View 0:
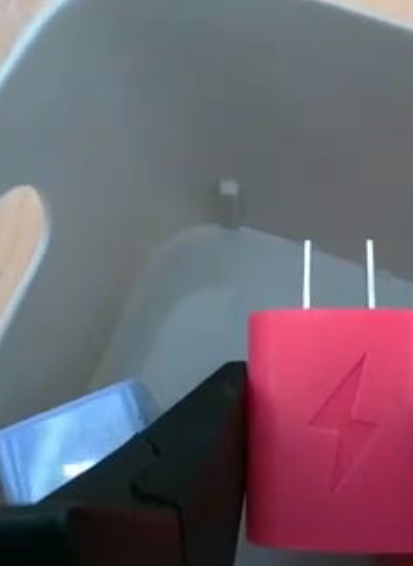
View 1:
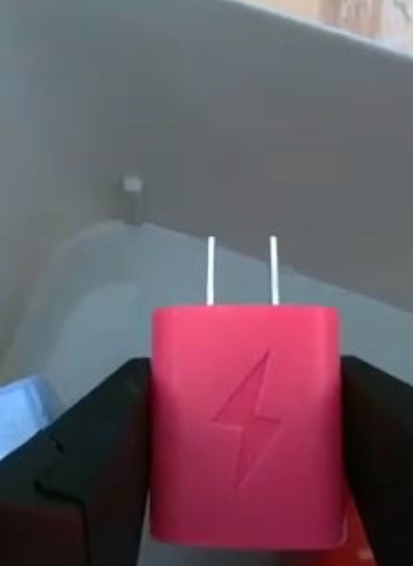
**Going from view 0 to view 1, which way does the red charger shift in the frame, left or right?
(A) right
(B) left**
B

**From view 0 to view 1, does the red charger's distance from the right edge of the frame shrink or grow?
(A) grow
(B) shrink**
A

